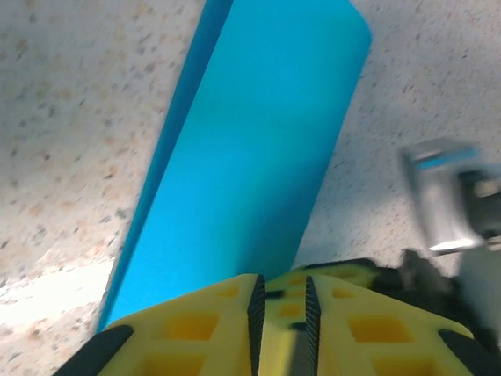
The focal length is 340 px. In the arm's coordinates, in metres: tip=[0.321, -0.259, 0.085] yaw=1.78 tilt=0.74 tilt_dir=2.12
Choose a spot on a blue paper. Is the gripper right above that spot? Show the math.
Blue paper: at (234, 199)
Spot straight below the gripper: (176, 212)
Gap right in the image: about 0.029 m
Gap up in the image: about -0.001 m
Image right, in the arm's axes = (cos(yaw), sin(yaw)) = (cos(1.78), sin(1.78)) = (-0.208, 0.978)
Image up, in the arm's axes = (-sin(yaw), cos(yaw)) = (-0.978, -0.208)
Move = gap right * image right + gap up * image up = 0.029 * (-0.208, 0.978) + (-0.001) * (-0.978, -0.208) = (-0.005, 0.029) m
Target = tip + move = (0.321, -0.259) + (-0.005, 0.029) = (0.316, -0.230) m
Distance to move = sqrt((-0.005)^2 + 0.029^2) = 0.029 m
Lined up (within 0.02 m)? 0.029 >= 0.02, so no
